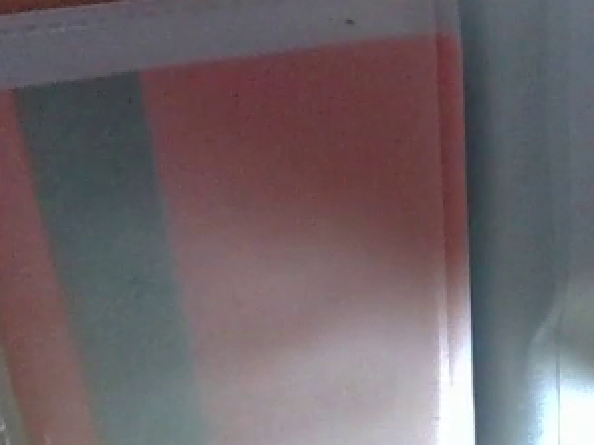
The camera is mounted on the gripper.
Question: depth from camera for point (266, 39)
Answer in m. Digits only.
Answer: 0.082

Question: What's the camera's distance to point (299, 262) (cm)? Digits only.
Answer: 8.8

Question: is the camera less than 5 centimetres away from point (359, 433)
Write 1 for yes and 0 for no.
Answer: 0

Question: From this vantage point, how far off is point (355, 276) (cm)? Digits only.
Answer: 9.1

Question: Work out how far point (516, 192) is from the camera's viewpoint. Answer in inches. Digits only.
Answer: 3.8

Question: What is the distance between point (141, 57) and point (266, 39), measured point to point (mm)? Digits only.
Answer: 12

